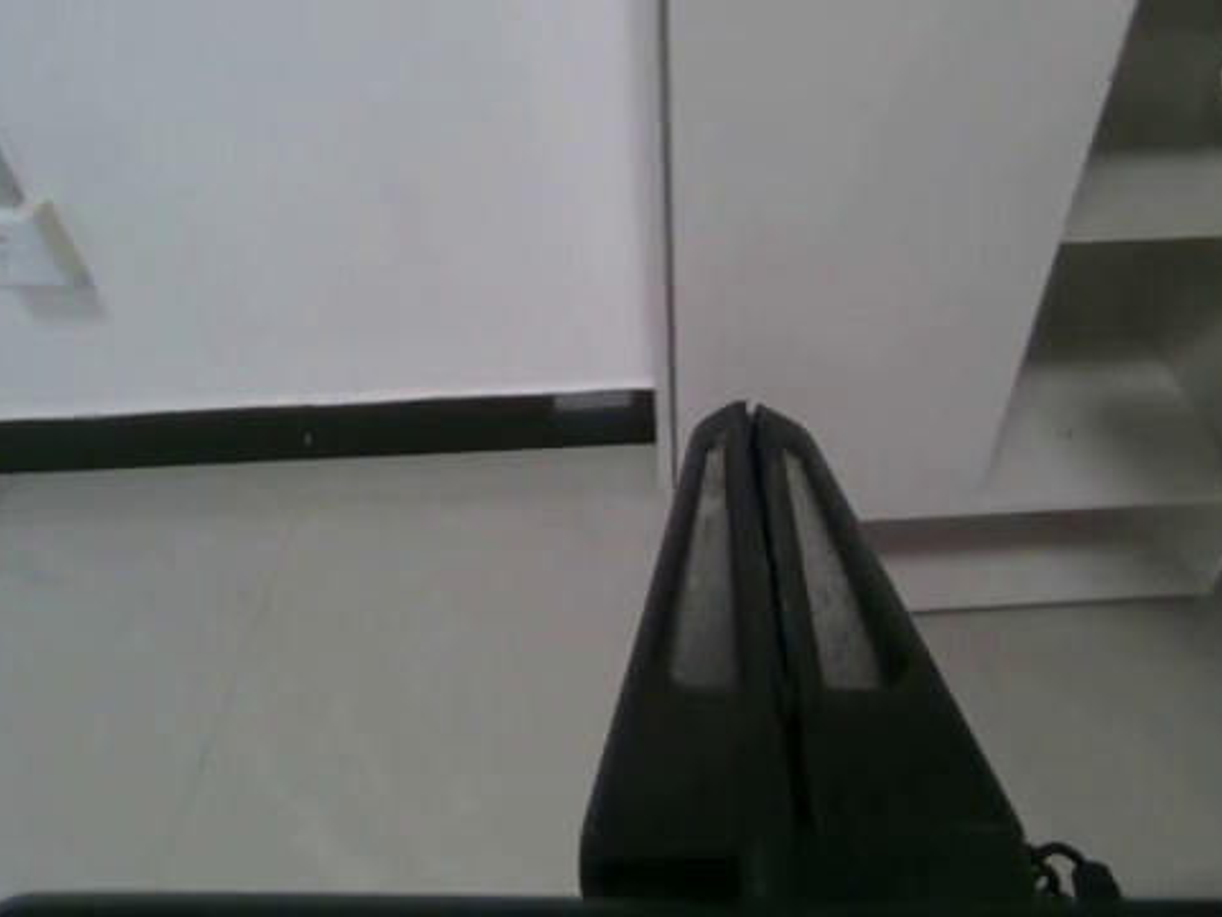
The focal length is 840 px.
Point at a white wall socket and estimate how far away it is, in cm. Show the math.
Location: (14, 238)
Edges: (12, 209), (24, 287)
Size in the image = √((24 − 12)² + (287 − 209)²) = 79 px
Real size ≈ 5.8 cm
Distance from the camera = focal length × real size ÷ size in the image = 840 × 5.8 ÷ 79 = 61.7 cm
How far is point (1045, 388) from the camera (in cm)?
61.6
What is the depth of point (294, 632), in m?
0.61
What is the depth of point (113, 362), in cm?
67.2
